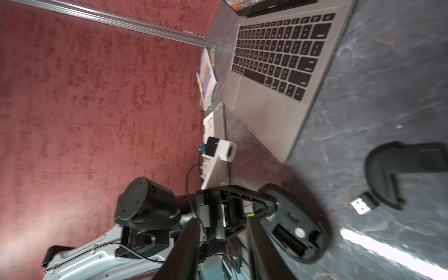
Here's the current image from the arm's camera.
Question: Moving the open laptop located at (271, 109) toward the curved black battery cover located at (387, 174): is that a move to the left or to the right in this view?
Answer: right

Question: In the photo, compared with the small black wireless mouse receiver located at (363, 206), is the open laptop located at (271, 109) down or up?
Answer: up

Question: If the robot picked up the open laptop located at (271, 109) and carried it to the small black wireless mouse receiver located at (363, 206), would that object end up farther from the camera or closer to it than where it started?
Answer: closer

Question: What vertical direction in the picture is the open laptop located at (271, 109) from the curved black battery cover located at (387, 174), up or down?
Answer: up

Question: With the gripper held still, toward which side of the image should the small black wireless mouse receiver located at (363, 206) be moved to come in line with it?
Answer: left

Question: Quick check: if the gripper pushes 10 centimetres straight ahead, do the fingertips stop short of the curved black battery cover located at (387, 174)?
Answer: no

